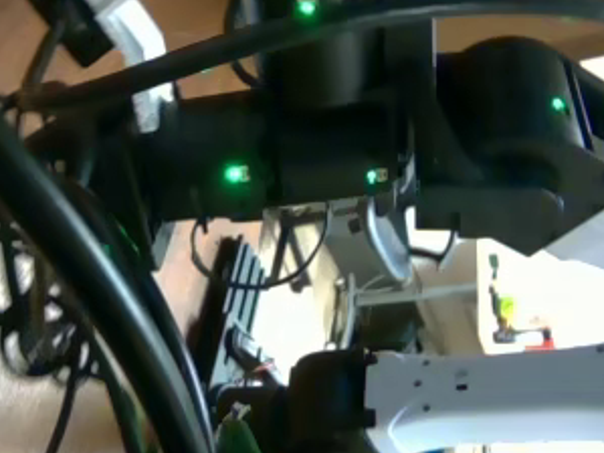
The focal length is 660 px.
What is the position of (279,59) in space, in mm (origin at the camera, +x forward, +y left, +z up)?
(251, 9, 64)

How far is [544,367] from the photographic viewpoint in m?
0.441

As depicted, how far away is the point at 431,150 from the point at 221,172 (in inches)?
3.42

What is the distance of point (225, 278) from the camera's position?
24.81 inches

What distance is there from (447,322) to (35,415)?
242.5 cm

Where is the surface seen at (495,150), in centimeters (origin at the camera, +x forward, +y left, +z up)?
(26.4, -7.4, 2.9)

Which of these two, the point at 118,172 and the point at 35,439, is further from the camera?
the point at 35,439

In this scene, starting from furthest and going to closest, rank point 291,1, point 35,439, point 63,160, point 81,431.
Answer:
point 81,431 > point 35,439 > point 63,160 > point 291,1

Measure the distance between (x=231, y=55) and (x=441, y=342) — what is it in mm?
2576

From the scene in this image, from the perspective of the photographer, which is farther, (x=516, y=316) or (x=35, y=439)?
(x=516, y=316)

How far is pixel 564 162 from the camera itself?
26.4 centimetres

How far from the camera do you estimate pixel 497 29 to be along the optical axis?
2.578ft

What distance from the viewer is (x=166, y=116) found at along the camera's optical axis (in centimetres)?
28.5

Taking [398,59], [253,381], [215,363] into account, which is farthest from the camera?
[253,381]

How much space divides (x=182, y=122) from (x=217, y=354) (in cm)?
32.2

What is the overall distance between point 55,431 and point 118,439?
0.218 ft

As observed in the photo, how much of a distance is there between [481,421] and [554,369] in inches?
2.22

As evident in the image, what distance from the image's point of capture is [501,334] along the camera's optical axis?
2.613 metres

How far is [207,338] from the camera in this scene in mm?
580

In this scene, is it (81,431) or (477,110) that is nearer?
(477,110)

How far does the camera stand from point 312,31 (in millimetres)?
230

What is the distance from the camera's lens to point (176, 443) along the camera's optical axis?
67 mm

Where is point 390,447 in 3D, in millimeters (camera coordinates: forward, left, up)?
(470, -60, -154)
